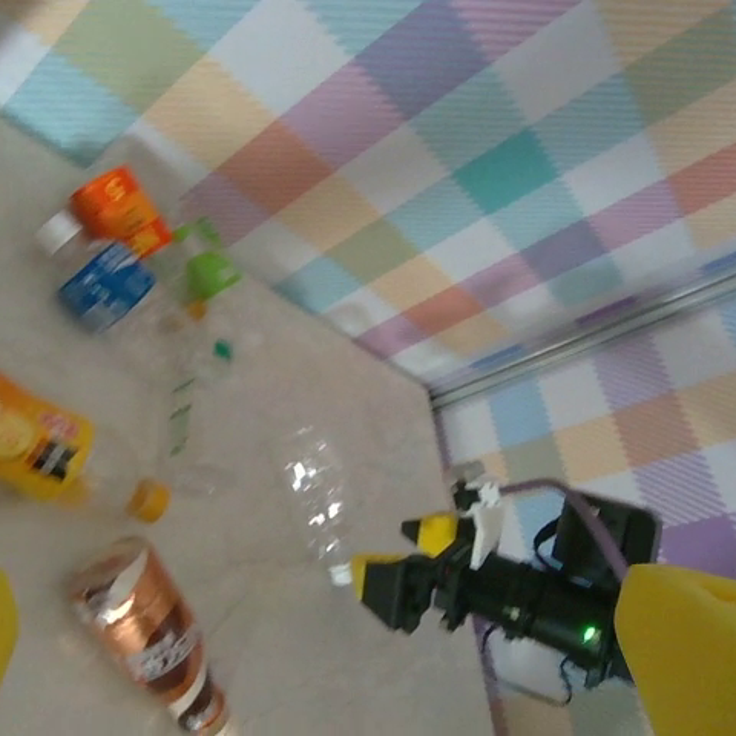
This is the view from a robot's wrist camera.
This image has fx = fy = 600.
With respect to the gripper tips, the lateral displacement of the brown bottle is 11.4cm to the left.
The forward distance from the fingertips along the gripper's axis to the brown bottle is 20.4cm.
